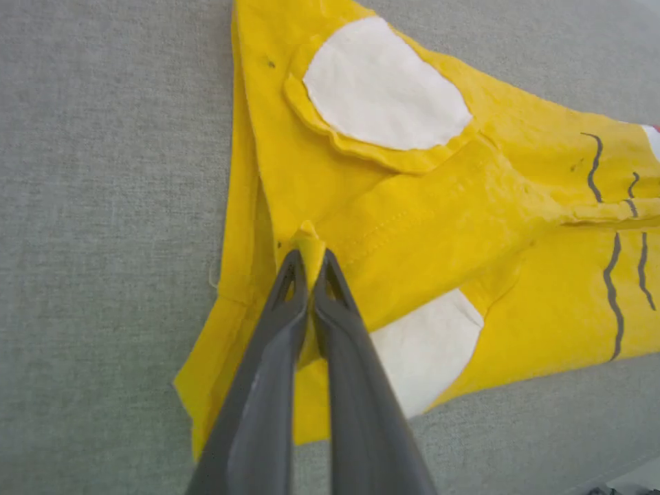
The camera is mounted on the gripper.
[request] Give the range difference of the spot at 635,95 relative to the spot at 135,172. Report lengths in cm. No need to be exact.
[reply] 17 cm
[request] How far is the spot at 615,56 from where the picture was taken in cm? No need to be exact.
[reply] 30 cm
[request] Straight-line distance, the spot at 135,172 to the spot at 635,95 in cm? No need to be exact.
[reply] 38 cm
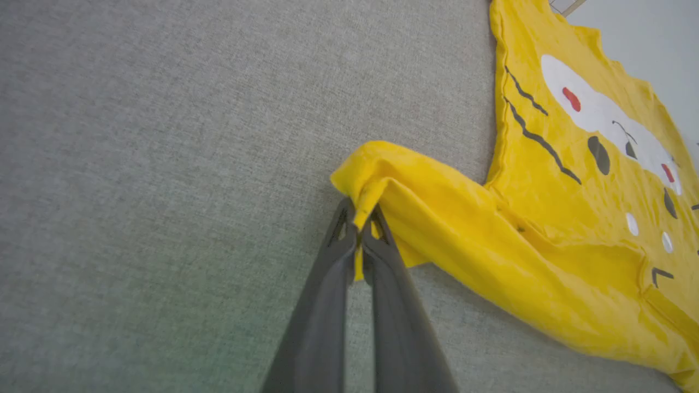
[request] Give the range difference of the spot at 566,268 relative to the spot at 191,49. Report lengths in cm. No need to be exact.
[reply] 4 cm
[request] How far is the spot at 567,277 from where the picture was taken in cm? No need to be exact.
[reply] 14 cm
[request] Straight-line distance, the spot at 566,97 to the spot at 567,277 in cm? No need to be exact.
[reply] 16 cm
